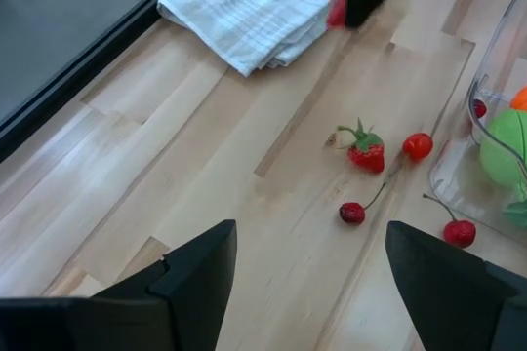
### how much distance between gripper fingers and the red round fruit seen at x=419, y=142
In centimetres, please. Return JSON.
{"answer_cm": 21}

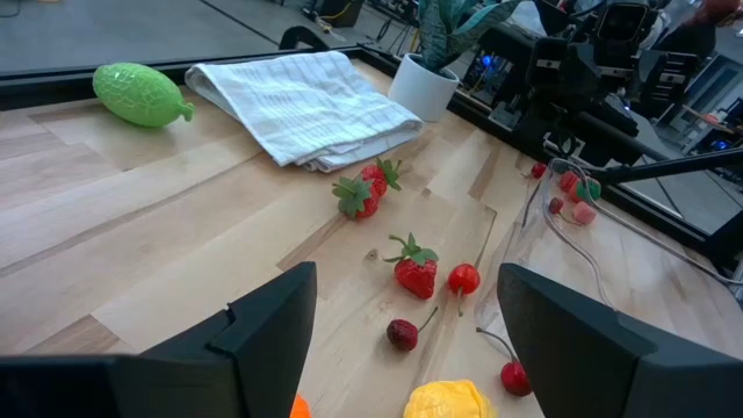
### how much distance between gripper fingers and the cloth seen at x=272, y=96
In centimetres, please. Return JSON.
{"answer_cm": 34}

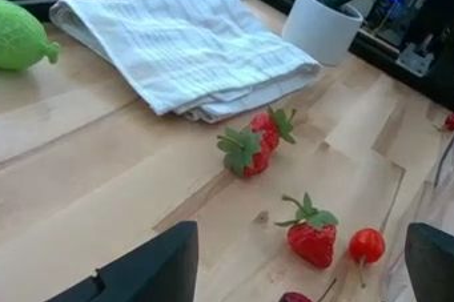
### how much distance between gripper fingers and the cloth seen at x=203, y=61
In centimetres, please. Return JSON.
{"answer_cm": 33}

